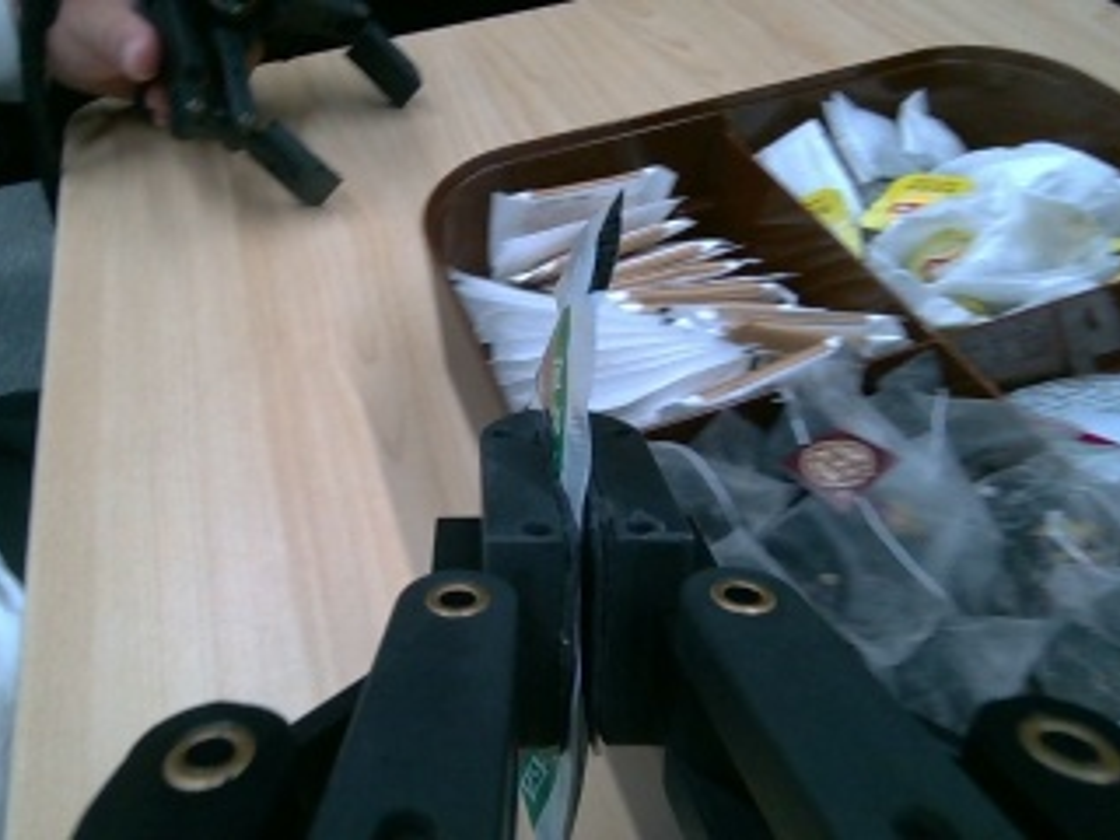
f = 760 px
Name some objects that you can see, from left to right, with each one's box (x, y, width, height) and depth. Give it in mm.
white and yellow packet: [756, 119, 105, 137], 283 mm
white and yellow packet: [861, 172, 112, 62], 271 mm

